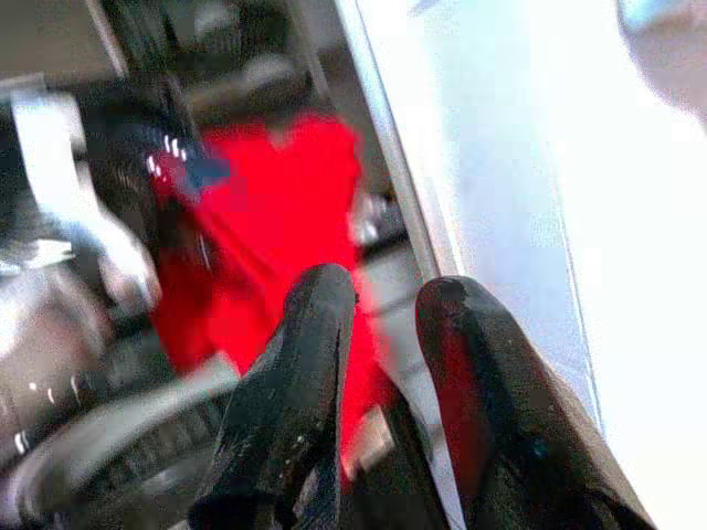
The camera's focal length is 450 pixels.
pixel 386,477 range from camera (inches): 20.0
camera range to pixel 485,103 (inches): 11.9
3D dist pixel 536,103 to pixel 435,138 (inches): 4.3
